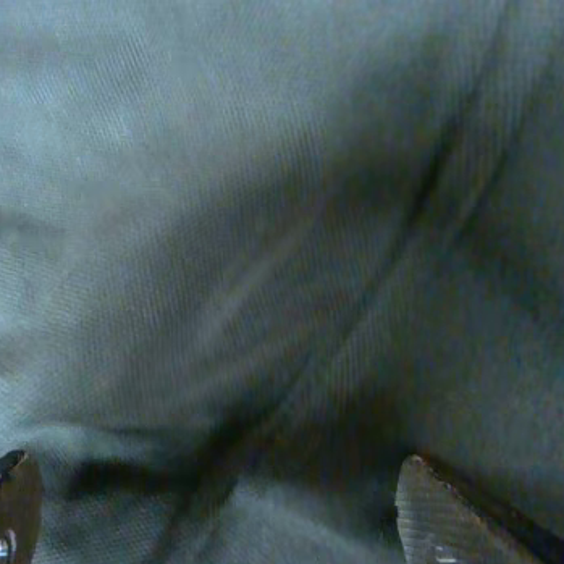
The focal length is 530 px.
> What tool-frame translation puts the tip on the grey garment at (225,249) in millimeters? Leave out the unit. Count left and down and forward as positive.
[-1, -34, 29]
